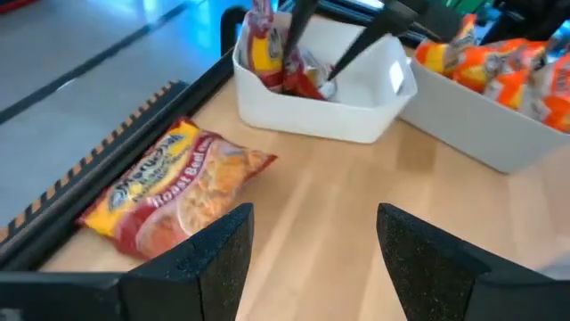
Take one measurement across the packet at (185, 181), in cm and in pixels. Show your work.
Physical size ≈ 12.6 cm
Edge pixels: (117, 248), (227, 141)
Apparent size = √((227 − 117)² + (248 − 141)²) = 153 px
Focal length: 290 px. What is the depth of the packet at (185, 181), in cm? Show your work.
Distance from the camera = focal length × physical size ÷ apparent size = 290 × 12.6 ÷ 153 = 23.9 cm
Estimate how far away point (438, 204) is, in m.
0.317
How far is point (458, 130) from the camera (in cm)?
35.8
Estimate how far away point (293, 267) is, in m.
0.250
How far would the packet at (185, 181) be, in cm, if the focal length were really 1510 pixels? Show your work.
Distance from the camera = focal length × physical size ÷ apparent size = 1510 × 12.6 ÷ 153 = 124.4 cm
